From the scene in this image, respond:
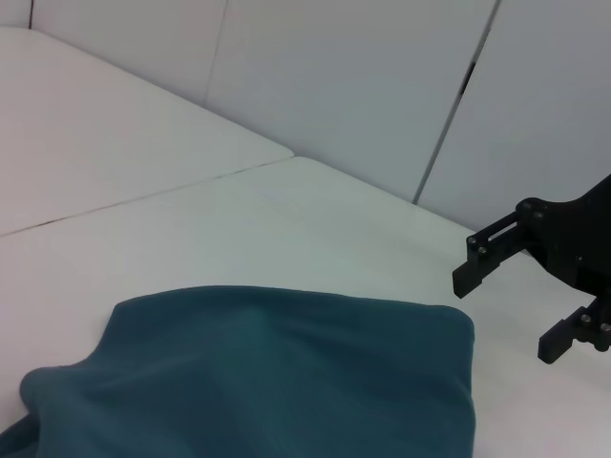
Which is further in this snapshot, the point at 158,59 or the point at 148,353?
the point at 158,59

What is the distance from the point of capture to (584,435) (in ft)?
1.431

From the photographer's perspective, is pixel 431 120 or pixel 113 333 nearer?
pixel 113 333

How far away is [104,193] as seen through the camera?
0.561 meters

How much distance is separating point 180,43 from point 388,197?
0.424m

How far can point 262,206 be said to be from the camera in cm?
64.8

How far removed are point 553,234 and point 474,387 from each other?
0.143 metres

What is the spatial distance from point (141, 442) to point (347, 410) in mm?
126

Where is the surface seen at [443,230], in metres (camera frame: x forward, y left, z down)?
(0.758, -0.187, -0.003)

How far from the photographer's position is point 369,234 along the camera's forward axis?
2.198 feet

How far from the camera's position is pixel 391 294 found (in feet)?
1.806

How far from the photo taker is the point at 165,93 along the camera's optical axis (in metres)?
0.952

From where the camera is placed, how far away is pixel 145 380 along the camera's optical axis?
33.3cm

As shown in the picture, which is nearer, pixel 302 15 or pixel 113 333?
pixel 113 333

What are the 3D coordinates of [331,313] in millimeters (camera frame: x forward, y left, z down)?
(392, -22, 55)

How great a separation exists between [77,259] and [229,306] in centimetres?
12.9

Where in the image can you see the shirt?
(258, 382)

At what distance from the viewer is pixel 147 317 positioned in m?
0.399
